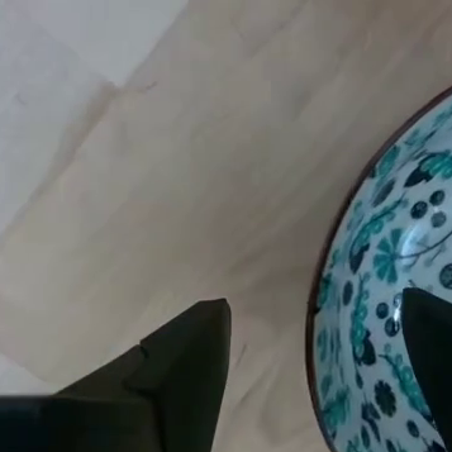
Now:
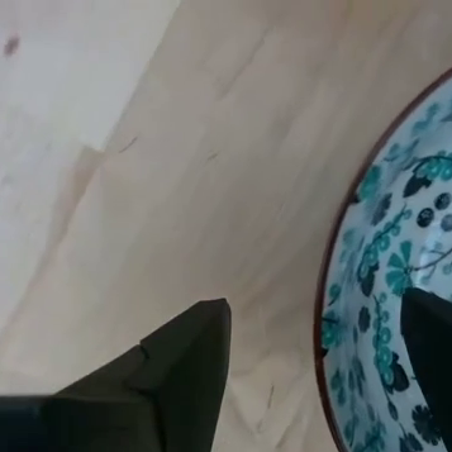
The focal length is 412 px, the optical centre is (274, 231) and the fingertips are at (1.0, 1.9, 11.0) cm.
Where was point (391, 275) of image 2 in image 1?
[378, 258]
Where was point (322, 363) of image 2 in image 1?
[313, 320]
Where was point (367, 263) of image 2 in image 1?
[360, 242]
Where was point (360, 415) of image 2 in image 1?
[334, 375]
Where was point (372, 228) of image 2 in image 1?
[372, 209]
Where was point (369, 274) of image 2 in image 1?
[359, 252]
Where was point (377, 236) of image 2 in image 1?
[374, 218]
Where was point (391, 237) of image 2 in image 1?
[385, 222]
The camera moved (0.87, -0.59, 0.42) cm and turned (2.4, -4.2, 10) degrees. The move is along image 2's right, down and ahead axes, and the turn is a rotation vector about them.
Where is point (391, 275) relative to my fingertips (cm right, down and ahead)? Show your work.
In image 1: (378, 258)
Lens distortion: small
With the camera's turn undone = (378, 258) rotated by (-2.4, 4.2, -10) degrees = (416, 254)
Disparity in x = 416 - 391 = 25 px
Pixels from centre = 416 - 274 = 142 px
Depth = (focal length · move right - pixels from centre · move ahead) / disparity = (412 · 0.87 - 142 · 0.42) / 25 = (358.44 - 59.64) / 25 = 298.8 / 25 = 12.0 cm
Right of the camera = (x - centre x) · depth / focal length = (391 - 274) · 12.0 / 412 = 3.4 cm
Down from the camera = (y - centre y) · depth / focal length = (275 - 231) · 12.0 / 412 = 1.3 cm
From the fingertips = (right, down, depth) - fingertips = (3.4, 1.3, 12.0) - (1.0, 1.9, 11.0) = (2.4, -0.6, 1.0) cm
If I closed now, would that point be between the fingertips? maybe
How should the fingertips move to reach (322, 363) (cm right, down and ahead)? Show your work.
In image 1: (313, 320)
Lens distortion: small
With the camera's turn undone = (313, 320) rotated by (-2.4, 4.2, -10) degrees = (361, 328)
Disparity in x = 361 - 322 = 39 px
Pixels from centre = 361 - 274 = 87 px
Depth = (focal length · move right - pixels from centre · move ahead) / disparity = (412 · 0.87 - 87 · 0.42) / 39 = (358.44 - 36.54) / 39 = 321.9 / 39 = 8.3 cm
Right of the camera = (x - centre x) · depth / focal length = (322 - 274) · 8.3 / 412 = 1.0 cm
Down from the camera = (y - centre y) · depth / focal length = (363 - 231) · 8.3 / 412 = 2.7 cm
From the fingertips = (right, down, depth) - fingertips = (1.0, 2.7, 8.3) - (1.0, 1.9, 11.0) = (0.0, 0.8, -2.7) cm
If I closed now, would that point be between the fingertips? maybe
